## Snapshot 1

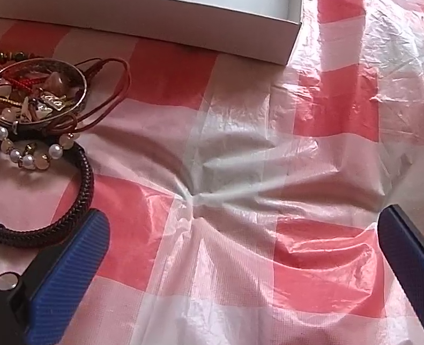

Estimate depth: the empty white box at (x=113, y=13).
0.194 meters.

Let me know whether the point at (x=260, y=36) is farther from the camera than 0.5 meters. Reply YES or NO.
NO.

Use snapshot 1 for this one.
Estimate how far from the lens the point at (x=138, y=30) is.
0.206 meters.

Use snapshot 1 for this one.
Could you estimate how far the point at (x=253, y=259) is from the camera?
0.150 meters.

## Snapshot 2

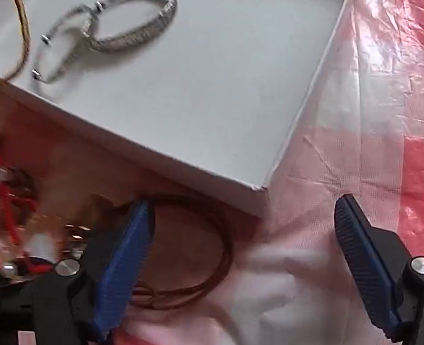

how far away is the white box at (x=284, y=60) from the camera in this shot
0.156 meters.

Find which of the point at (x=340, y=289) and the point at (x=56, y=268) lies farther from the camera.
The point at (x=340, y=289).

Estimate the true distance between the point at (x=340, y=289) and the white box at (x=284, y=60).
0.111 meters.

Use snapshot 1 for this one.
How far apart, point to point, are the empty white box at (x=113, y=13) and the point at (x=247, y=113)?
0.112 meters.

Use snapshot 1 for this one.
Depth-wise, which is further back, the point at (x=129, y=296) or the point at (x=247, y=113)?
The point at (x=247, y=113).

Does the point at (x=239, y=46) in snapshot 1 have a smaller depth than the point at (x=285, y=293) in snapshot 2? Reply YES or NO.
NO.

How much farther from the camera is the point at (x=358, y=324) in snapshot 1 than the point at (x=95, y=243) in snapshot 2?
0.034 meters.

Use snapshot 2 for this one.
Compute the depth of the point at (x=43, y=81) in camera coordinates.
0.192 meters.

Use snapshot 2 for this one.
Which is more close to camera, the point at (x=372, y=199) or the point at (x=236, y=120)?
The point at (x=372, y=199).

